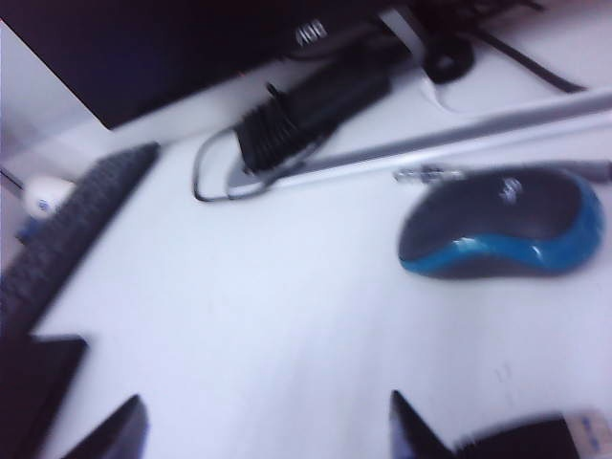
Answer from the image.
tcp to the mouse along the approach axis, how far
10.7 cm
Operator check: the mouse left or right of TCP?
right
